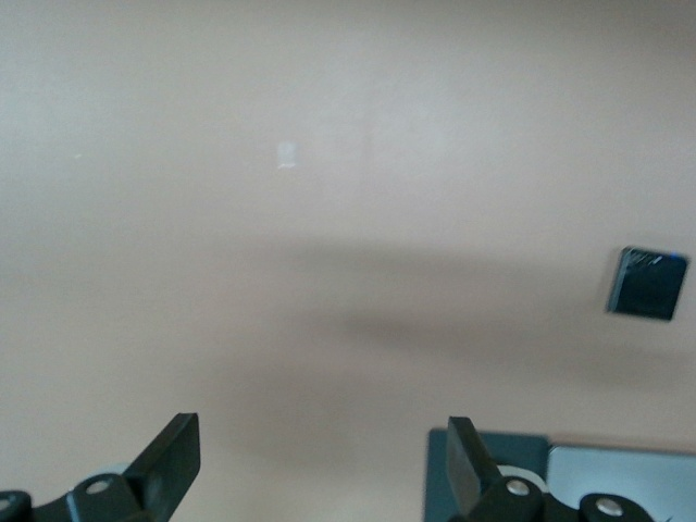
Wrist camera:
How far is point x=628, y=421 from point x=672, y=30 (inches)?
The distance is about 18.3 in.

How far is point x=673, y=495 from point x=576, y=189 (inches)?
The distance is about 16.7 in.

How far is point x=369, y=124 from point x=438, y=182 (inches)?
The distance is about 4.3 in.

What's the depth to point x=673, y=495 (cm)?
54.8 cm from the camera.

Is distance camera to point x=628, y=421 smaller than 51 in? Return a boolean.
True

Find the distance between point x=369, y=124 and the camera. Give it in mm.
502 mm from the camera.

